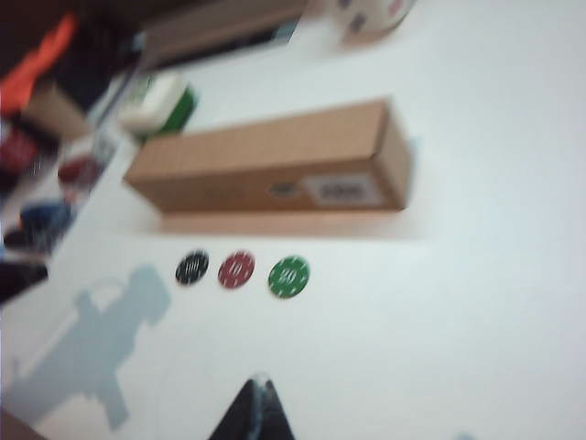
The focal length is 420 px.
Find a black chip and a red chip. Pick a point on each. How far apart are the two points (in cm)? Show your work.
Black chip: at (192, 268), depth ~ 40.9 cm
Red chip: at (236, 269), depth ~ 38.1 cm
Gap across the image ~ 4.7 cm
Depth gap = 40.9 - 38.1 = 2.8 cm
Total distance = sqrt(gap across the image**2 + depth gap**2) = sqrt(4.7**2 + 2.8**2) = 5.5 cm
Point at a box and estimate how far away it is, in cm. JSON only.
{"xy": [342, 158], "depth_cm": 30.5}
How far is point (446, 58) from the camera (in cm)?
41.9
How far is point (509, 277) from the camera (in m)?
0.268
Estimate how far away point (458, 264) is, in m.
0.288
